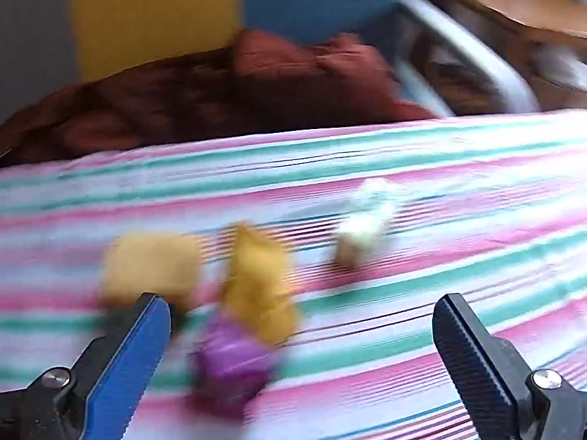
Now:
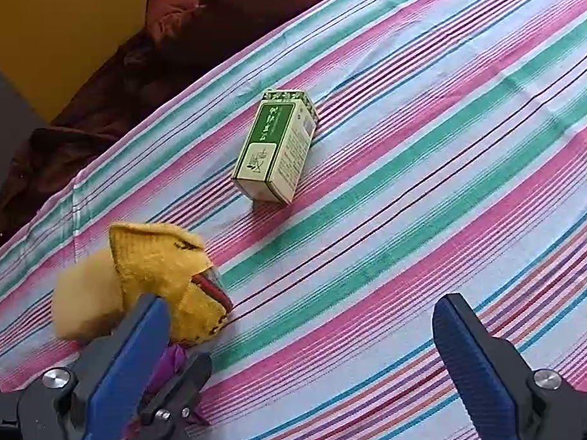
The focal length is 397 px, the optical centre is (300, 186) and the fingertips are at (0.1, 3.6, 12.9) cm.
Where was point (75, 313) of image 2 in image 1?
[135, 277]
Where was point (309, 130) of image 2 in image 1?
[388, 222]
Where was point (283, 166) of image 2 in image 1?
[373, 241]
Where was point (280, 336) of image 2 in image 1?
[337, 367]
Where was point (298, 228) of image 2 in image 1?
[363, 292]
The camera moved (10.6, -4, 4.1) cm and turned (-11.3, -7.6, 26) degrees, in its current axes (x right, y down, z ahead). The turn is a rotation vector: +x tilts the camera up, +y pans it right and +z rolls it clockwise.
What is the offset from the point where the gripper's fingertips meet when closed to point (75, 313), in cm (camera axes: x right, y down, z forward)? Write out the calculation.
Same point in image 1: (135, 277)
Lens distortion: too large to triangulate
Depth by eye ≈ 23.3 cm
Right of the camera ≈ -15.6 cm
Down from the camera ≈ 8.8 cm
Offset = (right, down, depth) − fingertips = (-15.6, 8.8, 23.3) − (0.1, 3.6, 12.9) = (-15.7, 5.2, 10.4) cm
Between the fingers? no
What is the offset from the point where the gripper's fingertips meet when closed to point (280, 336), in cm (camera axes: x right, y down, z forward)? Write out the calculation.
Same point in image 1: (337, 367)
Lens distortion: too large to triangulate
Depth by eye ≈ 21.2 cm
Right of the camera ≈ -1.1 cm
Down from the camera ≈ 8.5 cm
Offset = (right, down, depth) − fingertips = (-1.1, 8.5, 21.2) − (0.1, 3.6, 12.9) = (-1.2, 4.9, 8.3) cm
Between the fingers? no
